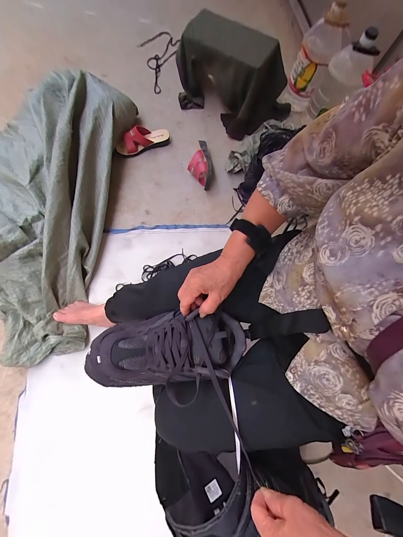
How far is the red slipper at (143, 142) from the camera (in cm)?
95.8
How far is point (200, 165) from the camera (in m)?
0.87
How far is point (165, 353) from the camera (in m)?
0.35
